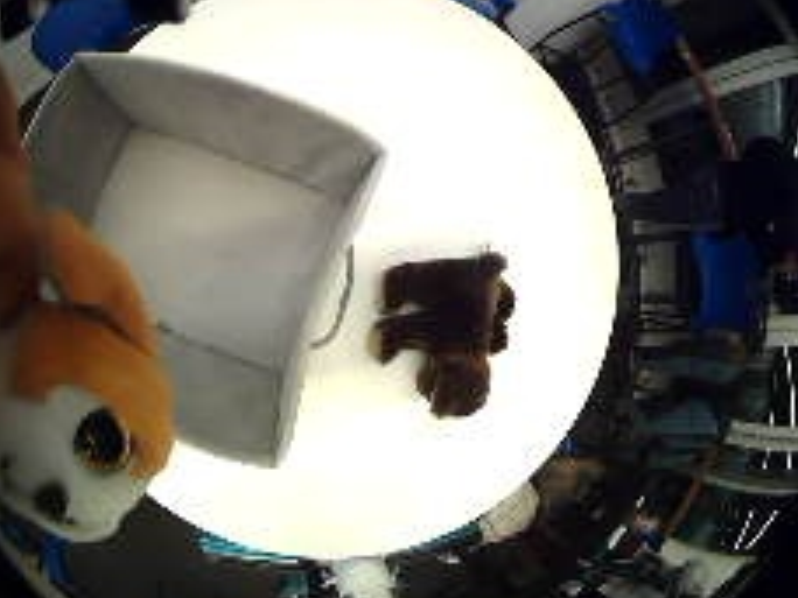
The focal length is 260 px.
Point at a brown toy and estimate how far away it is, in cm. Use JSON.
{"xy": [463, 302], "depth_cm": 28.1}
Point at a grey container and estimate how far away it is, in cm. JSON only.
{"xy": [257, 180], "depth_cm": 28.5}
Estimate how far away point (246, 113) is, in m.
0.175
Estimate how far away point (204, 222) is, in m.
0.264
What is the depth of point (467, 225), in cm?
36.7
